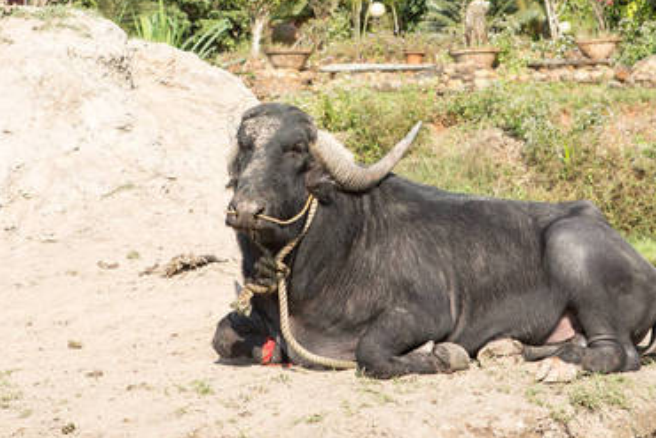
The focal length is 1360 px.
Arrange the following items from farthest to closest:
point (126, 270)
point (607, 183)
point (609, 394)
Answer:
point (607, 183), point (126, 270), point (609, 394)

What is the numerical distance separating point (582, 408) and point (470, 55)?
15096 mm

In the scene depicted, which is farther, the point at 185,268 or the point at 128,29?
the point at 128,29

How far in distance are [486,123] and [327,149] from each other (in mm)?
12821

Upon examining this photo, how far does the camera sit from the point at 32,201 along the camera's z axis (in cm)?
1151

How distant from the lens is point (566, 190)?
58.9ft

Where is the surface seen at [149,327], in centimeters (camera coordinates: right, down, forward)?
(-112, 68, 854)

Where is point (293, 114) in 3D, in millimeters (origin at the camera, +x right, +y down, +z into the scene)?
(-171, -517, 6696)

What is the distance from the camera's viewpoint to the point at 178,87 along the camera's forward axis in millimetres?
14678

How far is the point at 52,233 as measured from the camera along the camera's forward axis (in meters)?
11.2

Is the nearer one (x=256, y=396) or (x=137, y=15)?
(x=256, y=396)

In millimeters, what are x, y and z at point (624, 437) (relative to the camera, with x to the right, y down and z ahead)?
(1308, 960, 6022)

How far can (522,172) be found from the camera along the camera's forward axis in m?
18.3

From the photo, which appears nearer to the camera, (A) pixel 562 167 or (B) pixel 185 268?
(B) pixel 185 268

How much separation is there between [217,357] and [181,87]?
759 cm

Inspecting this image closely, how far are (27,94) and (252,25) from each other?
1838cm

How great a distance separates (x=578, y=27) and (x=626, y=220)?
11.1 metres

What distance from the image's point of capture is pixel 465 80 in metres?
20.7

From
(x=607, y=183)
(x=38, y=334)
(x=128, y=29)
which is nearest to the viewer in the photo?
(x=38, y=334)

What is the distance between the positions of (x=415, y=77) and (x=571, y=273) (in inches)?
584

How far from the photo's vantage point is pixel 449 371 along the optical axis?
670cm

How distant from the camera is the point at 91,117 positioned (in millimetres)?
12293

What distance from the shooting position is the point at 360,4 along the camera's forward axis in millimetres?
31902
